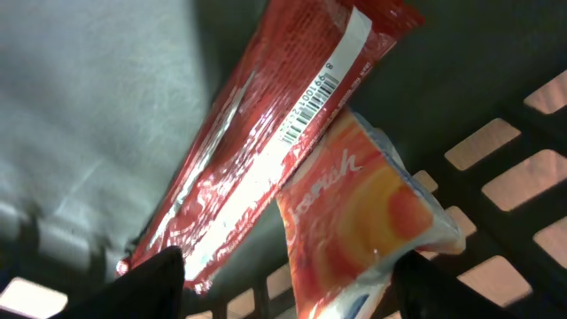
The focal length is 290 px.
L/R of the red packet seen at 320,42 w.r.t. gripper	Right.
Aim at the red packet seen at 320,42 image vertical direction	Up.
camera-to-red packet seen at 320,42 distance	9.7 centimeters.
